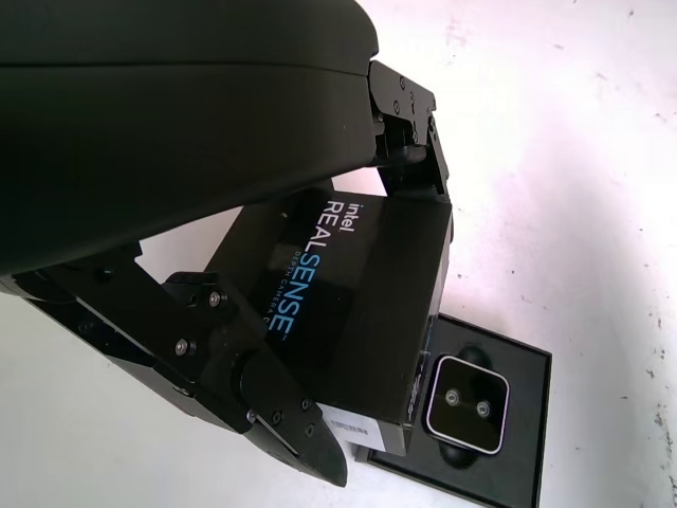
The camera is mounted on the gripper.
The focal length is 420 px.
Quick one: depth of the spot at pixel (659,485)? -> Roughly 0.259 m from the viewpoint.
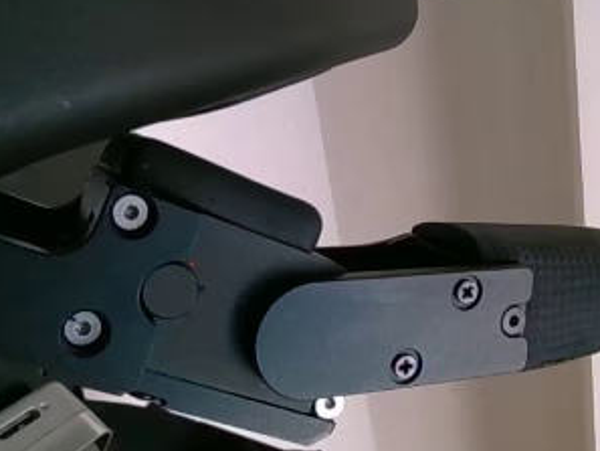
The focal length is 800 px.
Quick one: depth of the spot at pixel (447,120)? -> Roughly 0.528 m from the viewpoint.
